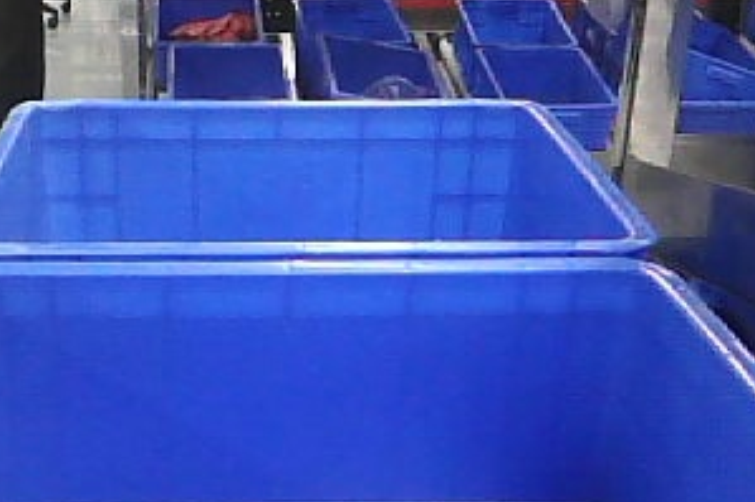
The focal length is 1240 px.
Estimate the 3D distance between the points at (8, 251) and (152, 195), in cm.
32.9
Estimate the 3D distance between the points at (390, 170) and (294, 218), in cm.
8.9
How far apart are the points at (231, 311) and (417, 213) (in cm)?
38.4
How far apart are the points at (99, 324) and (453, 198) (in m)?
0.435
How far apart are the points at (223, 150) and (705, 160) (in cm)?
41.0
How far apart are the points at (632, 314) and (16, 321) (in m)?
0.348
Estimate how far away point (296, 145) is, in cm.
102.0
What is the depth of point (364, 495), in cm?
75.3
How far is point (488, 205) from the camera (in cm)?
103.9
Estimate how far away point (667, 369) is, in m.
0.661
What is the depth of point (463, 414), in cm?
73.0
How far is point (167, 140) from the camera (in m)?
1.016
